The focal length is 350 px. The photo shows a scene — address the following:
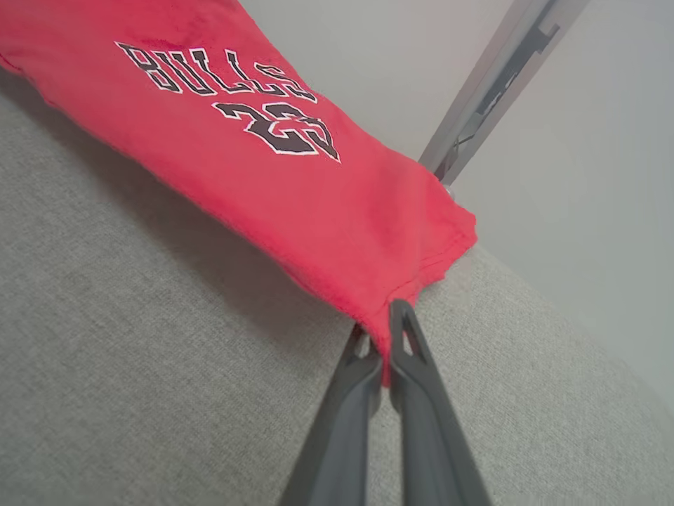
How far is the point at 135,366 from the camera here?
0.496ft

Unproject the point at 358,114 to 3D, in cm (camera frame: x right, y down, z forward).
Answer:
(3.6, -22.2, 57.4)

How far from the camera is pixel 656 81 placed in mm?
359

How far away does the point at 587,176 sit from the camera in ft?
1.438

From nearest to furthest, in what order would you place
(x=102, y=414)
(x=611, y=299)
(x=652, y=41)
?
1. (x=102, y=414)
2. (x=652, y=41)
3. (x=611, y=299)

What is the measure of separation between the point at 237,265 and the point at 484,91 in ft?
1.419

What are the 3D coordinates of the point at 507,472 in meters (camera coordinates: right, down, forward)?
(0.088, 0.115, 0.161)

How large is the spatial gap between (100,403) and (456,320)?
0.631 feet

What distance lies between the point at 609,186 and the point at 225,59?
474 mm

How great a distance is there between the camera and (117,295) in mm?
169

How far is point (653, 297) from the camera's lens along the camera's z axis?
446mm

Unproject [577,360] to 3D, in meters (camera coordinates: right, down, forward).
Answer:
(0.184, 0.082, 0.238)

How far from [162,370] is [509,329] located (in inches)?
8.56

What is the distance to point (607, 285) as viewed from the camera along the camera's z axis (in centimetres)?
47.9

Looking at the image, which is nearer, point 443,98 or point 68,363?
point 68,363

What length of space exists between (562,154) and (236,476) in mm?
518

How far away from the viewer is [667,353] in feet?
1.524

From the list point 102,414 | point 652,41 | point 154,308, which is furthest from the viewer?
point 652,41

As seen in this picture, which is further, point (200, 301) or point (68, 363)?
point (200, 301)

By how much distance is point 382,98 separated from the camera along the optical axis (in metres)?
0.542

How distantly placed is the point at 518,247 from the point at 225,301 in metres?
0.500

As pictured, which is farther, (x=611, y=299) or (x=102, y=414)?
(x=611, y=299)

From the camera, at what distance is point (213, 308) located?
179mm
